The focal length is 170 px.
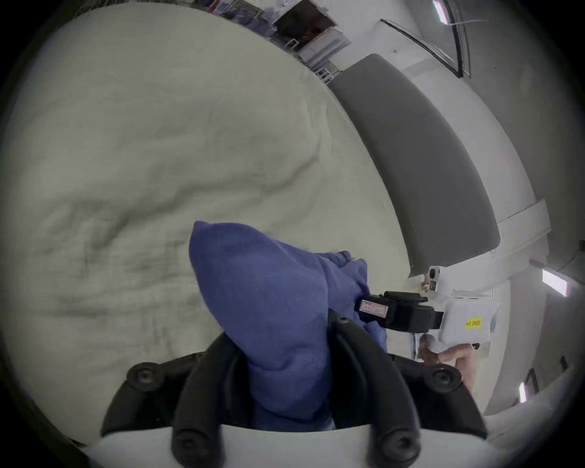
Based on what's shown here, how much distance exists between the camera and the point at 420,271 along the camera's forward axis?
2.193 feet

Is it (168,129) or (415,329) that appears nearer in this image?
(168,129)

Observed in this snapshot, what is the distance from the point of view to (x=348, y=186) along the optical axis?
1.393ft

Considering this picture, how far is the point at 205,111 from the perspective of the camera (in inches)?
6.94

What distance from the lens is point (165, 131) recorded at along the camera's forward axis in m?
0.132

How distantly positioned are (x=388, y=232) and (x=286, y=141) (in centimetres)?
48.6

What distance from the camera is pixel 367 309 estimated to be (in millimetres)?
224

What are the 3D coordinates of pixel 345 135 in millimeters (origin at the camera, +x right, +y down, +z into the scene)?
(220, -415, 629)

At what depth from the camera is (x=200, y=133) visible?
0.164 meters

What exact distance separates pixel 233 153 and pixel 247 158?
0.064ft

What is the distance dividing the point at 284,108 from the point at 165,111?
0.275m

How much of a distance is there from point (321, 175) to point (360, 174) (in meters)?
0.292

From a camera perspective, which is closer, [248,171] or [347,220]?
[248,171]

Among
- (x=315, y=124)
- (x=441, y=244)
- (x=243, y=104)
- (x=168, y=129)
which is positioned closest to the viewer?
(x=168, y=129)

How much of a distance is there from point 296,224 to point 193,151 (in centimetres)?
15.6

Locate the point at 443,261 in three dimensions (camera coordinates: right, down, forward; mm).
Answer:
(693, 124, 593)

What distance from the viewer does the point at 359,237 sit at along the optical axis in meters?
0.372

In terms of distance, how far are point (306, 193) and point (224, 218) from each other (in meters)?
0.153

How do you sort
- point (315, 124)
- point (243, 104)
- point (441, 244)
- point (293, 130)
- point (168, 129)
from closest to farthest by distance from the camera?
point (168, 129)
point (243, 104)
point (293, 130)
point (315, 124)
point (441, 244)

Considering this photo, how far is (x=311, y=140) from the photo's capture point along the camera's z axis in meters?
0.359

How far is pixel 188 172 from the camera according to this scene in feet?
0.475

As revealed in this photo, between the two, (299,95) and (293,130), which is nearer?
(293,130)

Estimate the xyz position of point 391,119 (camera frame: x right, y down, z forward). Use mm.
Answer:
(560, -650, 734)
